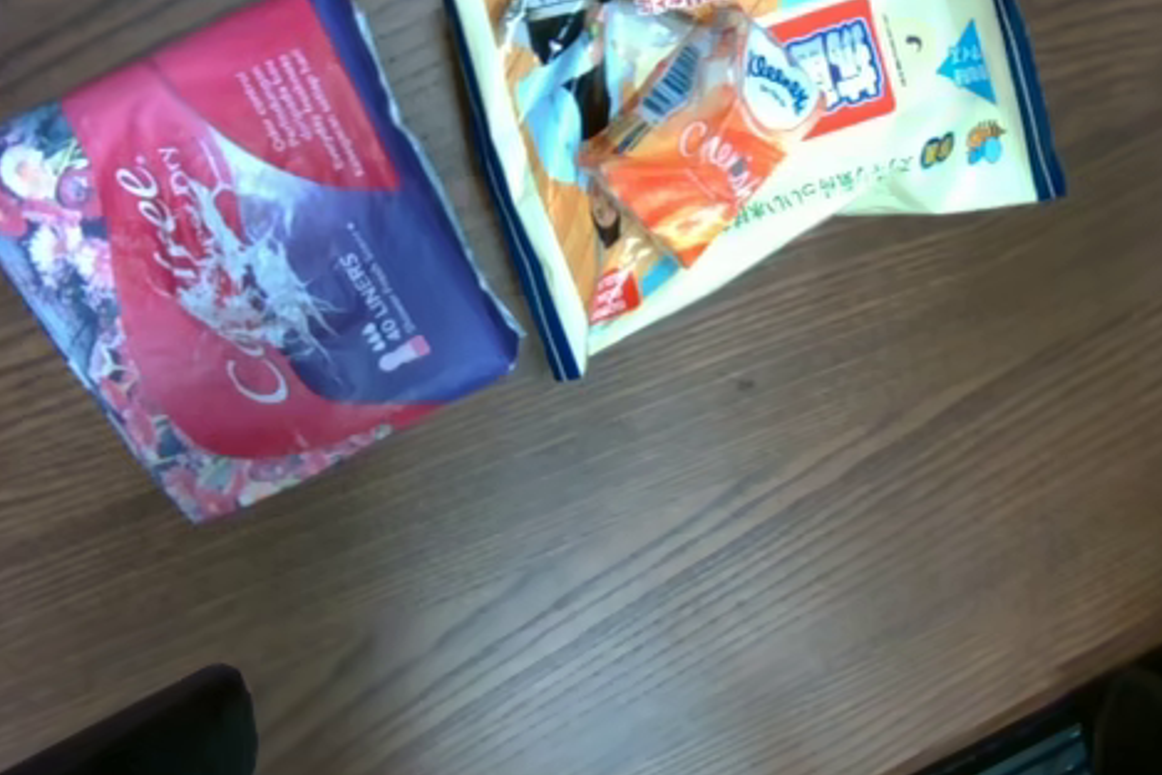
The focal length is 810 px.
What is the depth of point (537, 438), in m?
0.336
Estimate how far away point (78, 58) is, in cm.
26.3
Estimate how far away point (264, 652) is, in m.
0.329
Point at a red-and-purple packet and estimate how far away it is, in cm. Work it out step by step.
Position in the image: (237, 274)
Edges: (135, 62), (334, 462)
Span in the image = sqrt((334 - 135)**2 + (462 - 62)**2) = 447 px
True span ~ 12.7 cm
Distance = focal length * true span / span in the image = 810 * 12.7 / 447 = 23.0 cm
